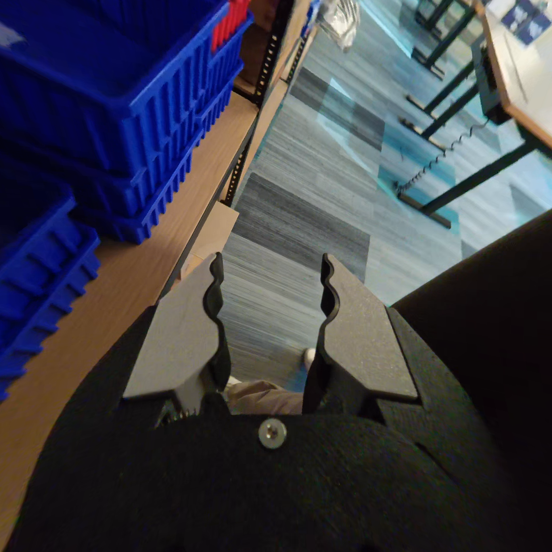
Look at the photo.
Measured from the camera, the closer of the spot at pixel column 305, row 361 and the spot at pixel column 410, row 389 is the spot at pixel column 410, row 389.
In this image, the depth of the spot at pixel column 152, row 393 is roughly 0.06 meters.
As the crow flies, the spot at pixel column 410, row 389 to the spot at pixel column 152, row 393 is 0.07 meters.
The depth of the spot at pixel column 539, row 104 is 1.34 meters.
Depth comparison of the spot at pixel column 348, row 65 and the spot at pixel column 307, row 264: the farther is the spot at pixel column 348, row 65.
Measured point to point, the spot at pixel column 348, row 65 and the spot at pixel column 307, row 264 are 2.32 meters apart.
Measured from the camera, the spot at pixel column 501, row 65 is 1.33 meters away.
